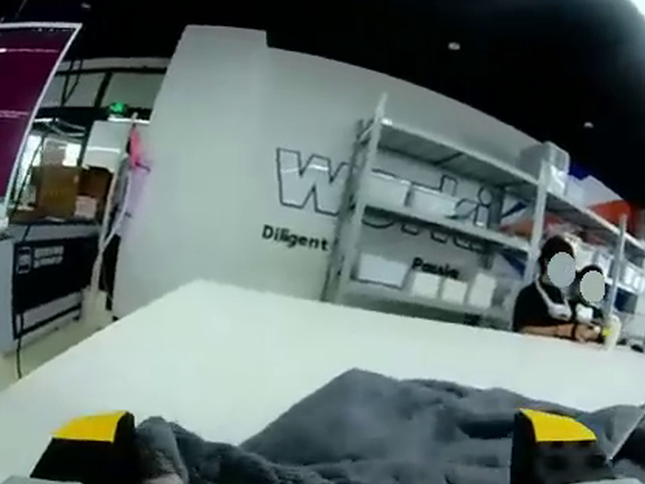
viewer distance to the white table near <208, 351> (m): 0.40
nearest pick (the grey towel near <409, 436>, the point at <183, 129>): grey towel near <409, 436>
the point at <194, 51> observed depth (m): 2.32
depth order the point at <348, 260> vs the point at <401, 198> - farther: point at <401, 198>
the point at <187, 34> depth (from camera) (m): 2.29
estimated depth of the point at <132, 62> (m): 2.77
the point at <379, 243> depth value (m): 2.73
